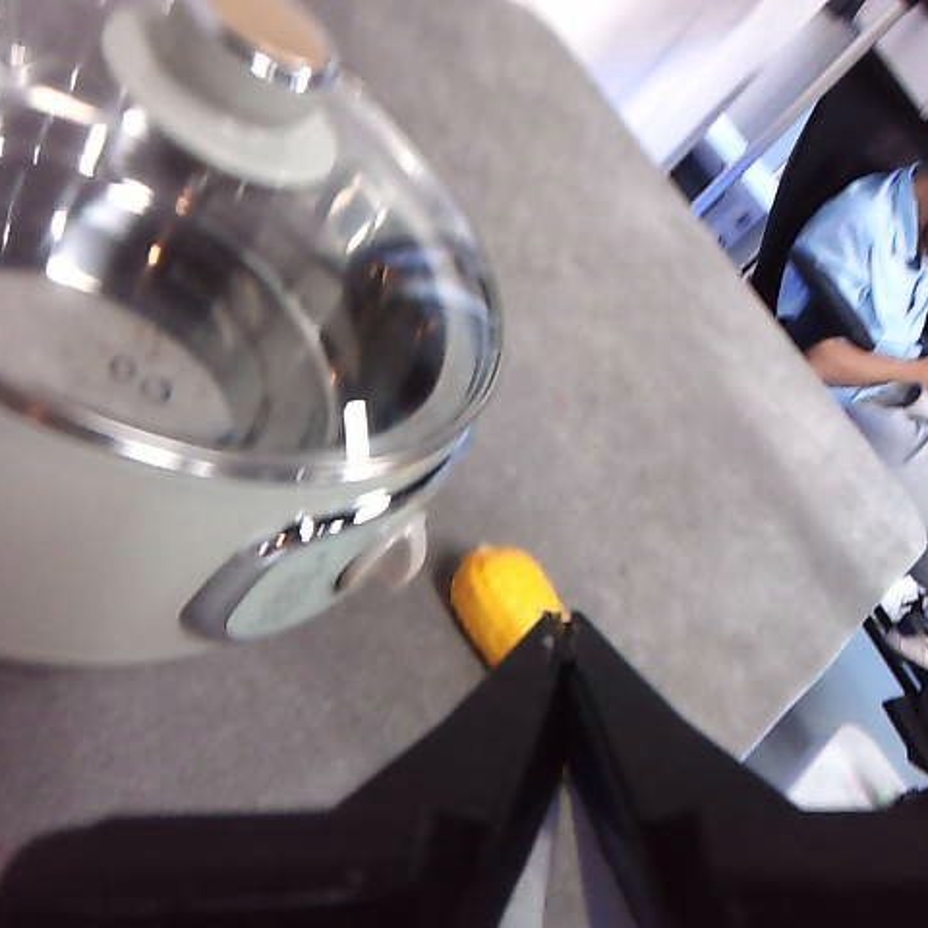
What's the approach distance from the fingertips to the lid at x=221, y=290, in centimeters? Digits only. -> 28.3
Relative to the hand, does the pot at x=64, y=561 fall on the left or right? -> left
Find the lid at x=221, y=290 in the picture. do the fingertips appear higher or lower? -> lower
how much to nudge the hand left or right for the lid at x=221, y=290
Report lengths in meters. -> left 0.153
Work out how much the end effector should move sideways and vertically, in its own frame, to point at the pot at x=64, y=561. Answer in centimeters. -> left 13.2, down 3.4
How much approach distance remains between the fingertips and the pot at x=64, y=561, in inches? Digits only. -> 3.7
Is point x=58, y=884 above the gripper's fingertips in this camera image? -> no
